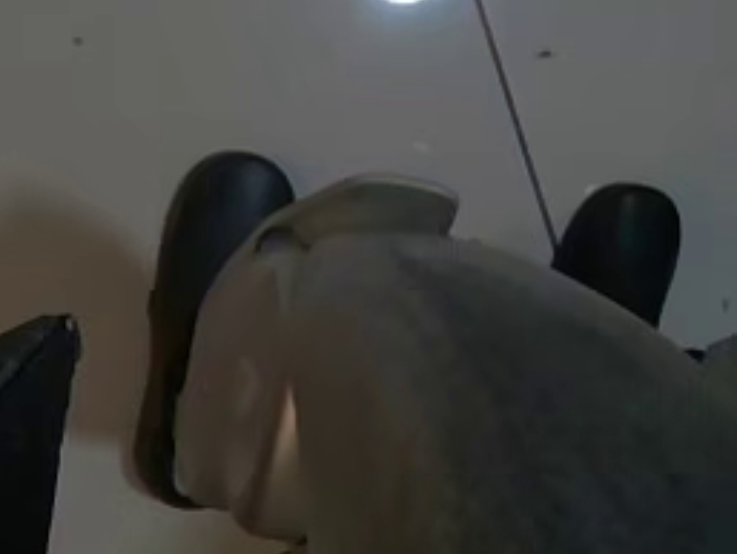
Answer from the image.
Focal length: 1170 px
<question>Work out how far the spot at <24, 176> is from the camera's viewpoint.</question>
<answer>roughly 57.9 cm</answer>
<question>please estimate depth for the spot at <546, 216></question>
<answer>roughly 64.0 cm</answer>
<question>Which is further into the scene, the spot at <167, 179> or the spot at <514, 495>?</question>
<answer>the spot at <167, 179></answer>
